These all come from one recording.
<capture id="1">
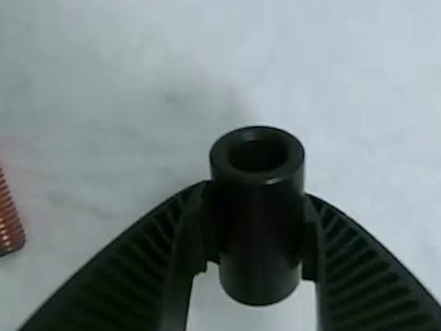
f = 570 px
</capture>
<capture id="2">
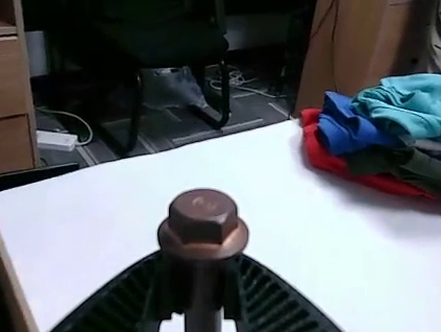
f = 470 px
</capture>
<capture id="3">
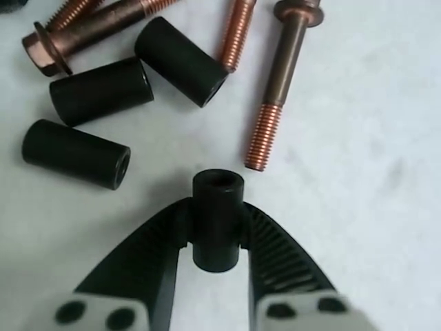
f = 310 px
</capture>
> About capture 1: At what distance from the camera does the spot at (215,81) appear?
14.7cm
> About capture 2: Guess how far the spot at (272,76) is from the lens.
261.5cm
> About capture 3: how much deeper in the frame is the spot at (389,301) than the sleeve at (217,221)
2.8cm
